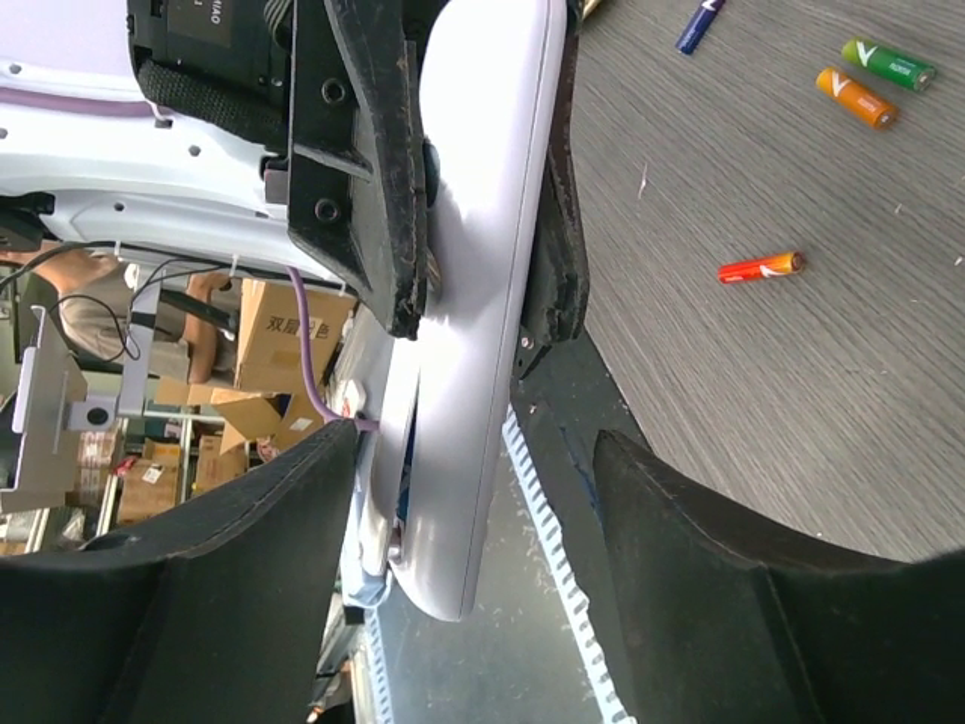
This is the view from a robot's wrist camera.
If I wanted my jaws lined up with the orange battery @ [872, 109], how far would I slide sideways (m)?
right: 0.169 m

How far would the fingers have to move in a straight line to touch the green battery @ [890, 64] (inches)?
9.7 in

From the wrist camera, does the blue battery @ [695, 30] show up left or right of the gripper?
right

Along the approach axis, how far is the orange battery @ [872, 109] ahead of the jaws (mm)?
163 mm

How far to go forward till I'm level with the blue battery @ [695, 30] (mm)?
299 mm

